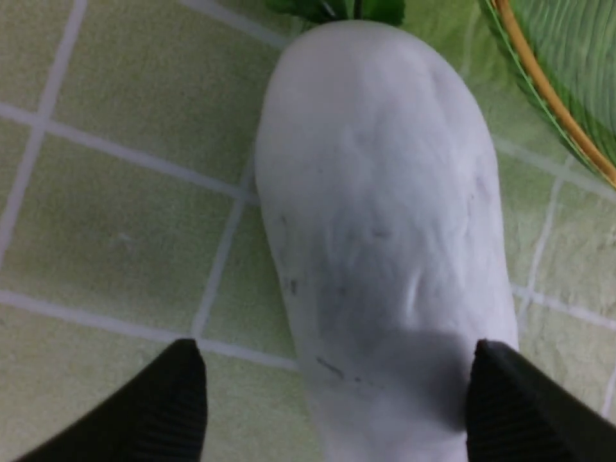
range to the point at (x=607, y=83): 18 cm.
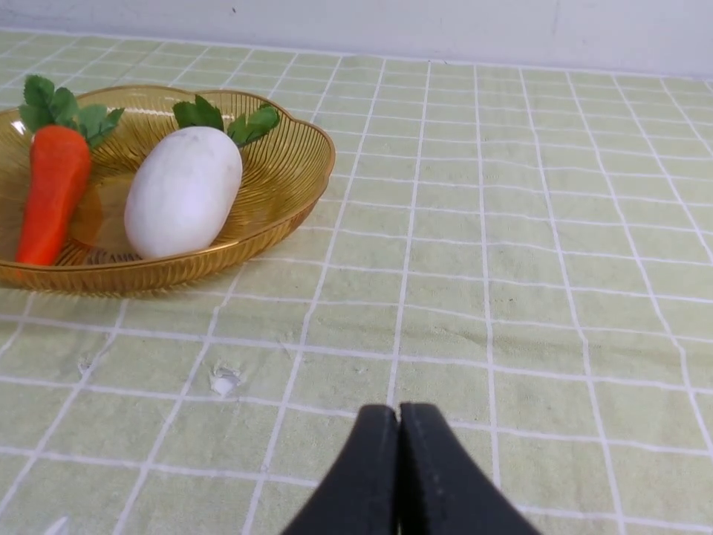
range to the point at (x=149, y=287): 36 cm.
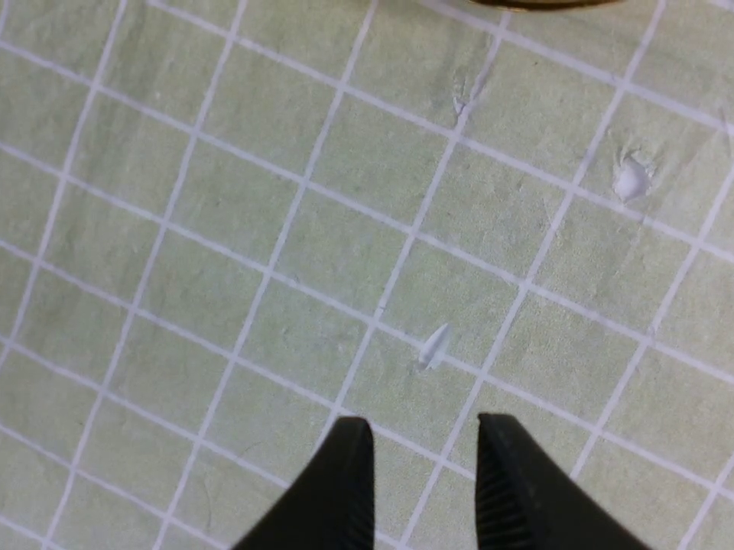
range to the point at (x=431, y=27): 26 cm.
